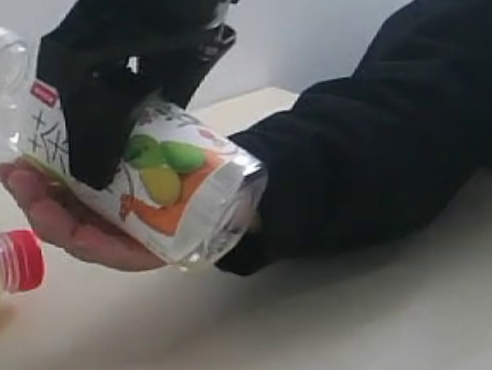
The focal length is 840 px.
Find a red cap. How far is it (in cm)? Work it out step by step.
Pixel: (21, 259)
Edge pixels: (19, 230), (34, 289)
Size in the image = sqrt((34 - 19)^2 + (289 - 230)^2) = 61 px
Physical size: about 3.9 cm
Distance = focal length * physical size / size in the image = 840 * 3.9 / 61 = 53.7 cm
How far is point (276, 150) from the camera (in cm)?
55.8
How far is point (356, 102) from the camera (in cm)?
63.0
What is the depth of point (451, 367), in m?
0.530
